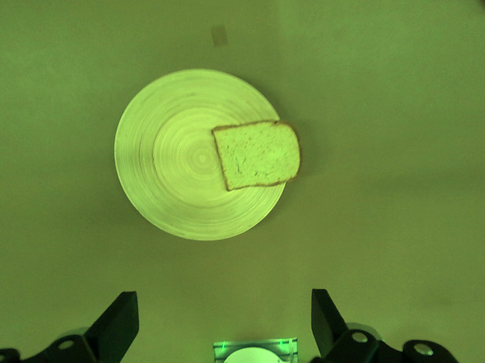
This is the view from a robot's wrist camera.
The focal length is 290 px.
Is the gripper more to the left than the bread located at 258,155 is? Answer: yep
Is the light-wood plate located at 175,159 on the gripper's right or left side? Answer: left
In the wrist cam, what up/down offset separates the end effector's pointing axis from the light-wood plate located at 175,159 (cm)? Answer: up: 7.6 centimeters
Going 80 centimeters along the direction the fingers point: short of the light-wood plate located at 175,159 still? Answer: nope
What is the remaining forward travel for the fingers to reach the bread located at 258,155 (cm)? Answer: approximately 33.4 centimeters
